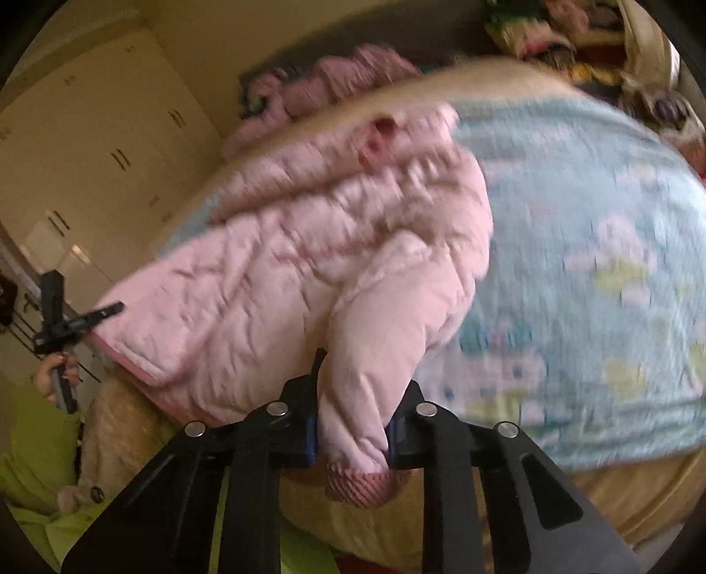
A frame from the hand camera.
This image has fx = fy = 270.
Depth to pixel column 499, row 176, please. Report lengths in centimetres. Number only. 28.1
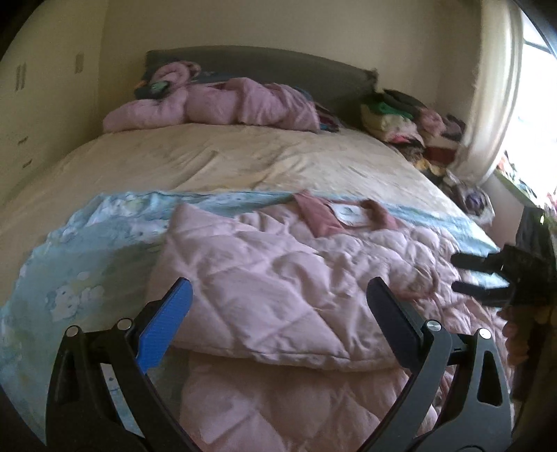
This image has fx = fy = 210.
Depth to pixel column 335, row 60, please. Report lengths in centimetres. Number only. 159.8
